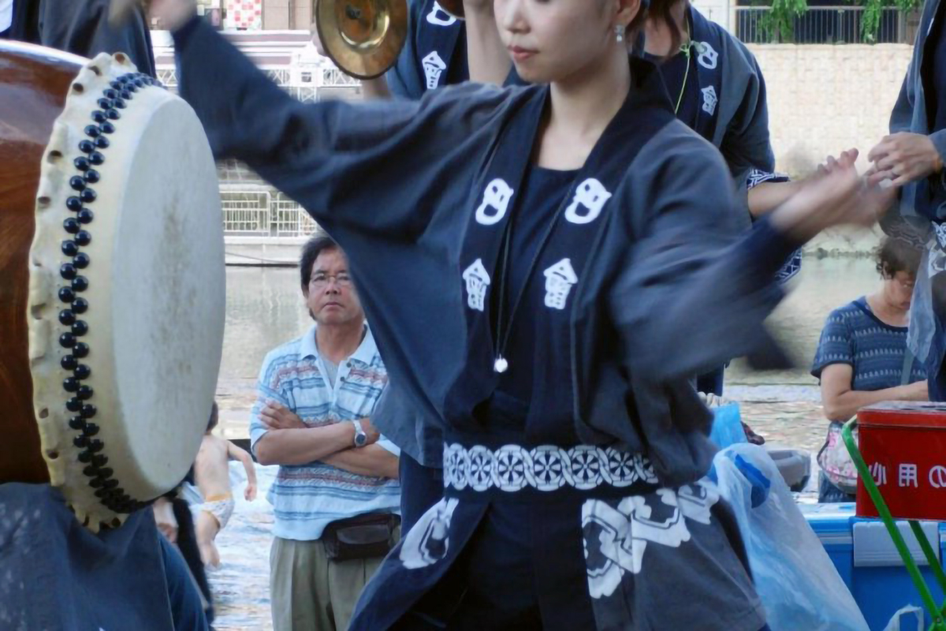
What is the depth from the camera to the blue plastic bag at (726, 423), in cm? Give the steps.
Edge pixels: (719, 405), (729, 446)
True size parallel to the image plane ≈ 9.8 cm
Apparent size = sqrt((729 - 719)^2 + (446 - 405)^2) = 42 px
Focal length ≈ 3070 px
Distance from the camera = focal length * true size / apparent size = 3070 * 9.8 / 42 = 716.3 cm
